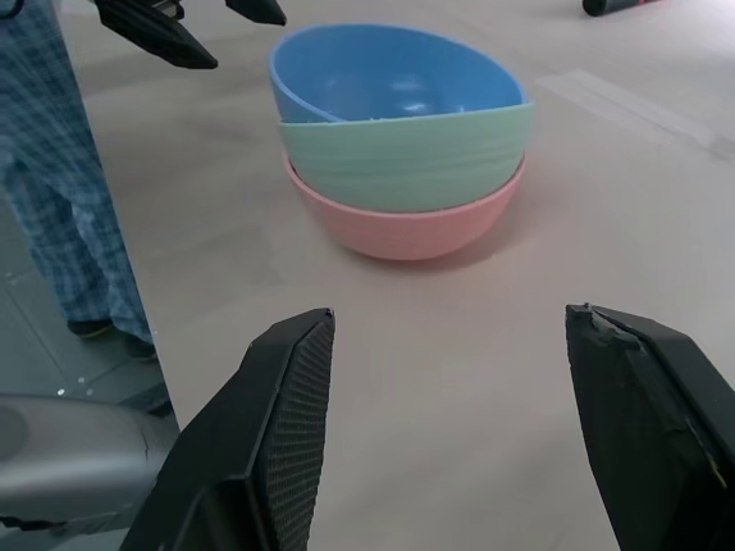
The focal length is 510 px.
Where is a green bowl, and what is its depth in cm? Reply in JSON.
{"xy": [424, 164], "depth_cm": 22.8}
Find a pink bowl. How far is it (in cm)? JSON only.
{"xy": [407, 228], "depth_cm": 24.9}
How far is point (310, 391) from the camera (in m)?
0.080
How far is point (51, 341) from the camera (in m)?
1.066
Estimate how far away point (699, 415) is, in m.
0.061
